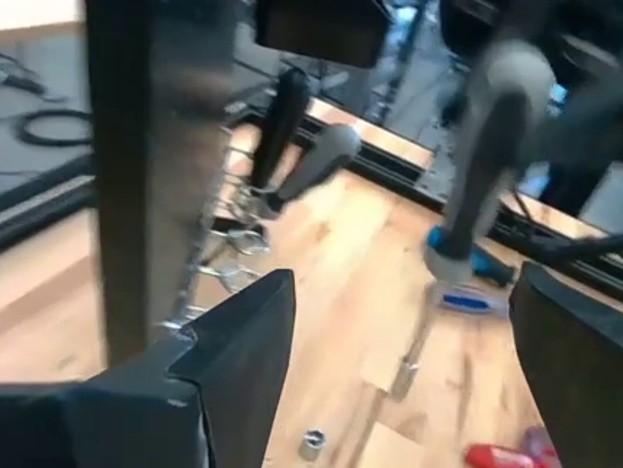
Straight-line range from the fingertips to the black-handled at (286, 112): 28.0 centimeters.
